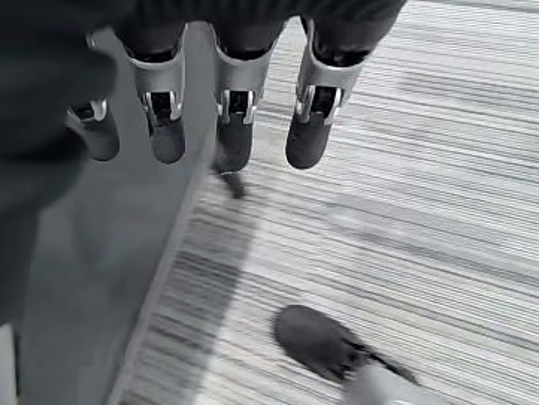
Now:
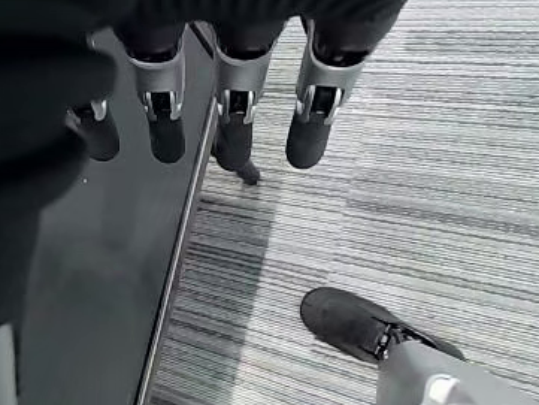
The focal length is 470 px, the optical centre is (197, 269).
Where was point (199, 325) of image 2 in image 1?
[169, 330]
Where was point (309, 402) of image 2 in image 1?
out of view
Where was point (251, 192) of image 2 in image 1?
[236, 205]
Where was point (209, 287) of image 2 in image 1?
[184, 294]
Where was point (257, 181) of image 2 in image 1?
[243, 195]
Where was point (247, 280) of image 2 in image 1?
[222, 290]
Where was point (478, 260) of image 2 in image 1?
[443, 294]
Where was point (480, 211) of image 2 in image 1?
[449, 248]
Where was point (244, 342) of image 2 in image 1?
[212, 352]
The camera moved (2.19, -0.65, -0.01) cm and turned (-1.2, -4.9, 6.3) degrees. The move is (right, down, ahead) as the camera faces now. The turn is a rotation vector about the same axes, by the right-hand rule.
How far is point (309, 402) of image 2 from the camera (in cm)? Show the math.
Same point in image 1: out of view, so can't triangulate
Estimated depth ≈ 58.6 cm
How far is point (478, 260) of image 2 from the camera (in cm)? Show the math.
Same point in image 1: (443, 294)
Lens distortion: small
Corrected for the turn = (443, 294) rotated by (1.2, 4.9, -6.3) degrees = (497, 254)
Disparity in x = 497 - 478 = 19 px
Pixels from centre = 497 - 197 = 300 px
Depth = (focal length * move right - pixels from centre * move ahead) / disparity = (470 * 2.19 - 300 * (-0.01)) / 19 = (1029.3 - (-3)) / 19 = 1032.3 / 19 = 54.3 cm
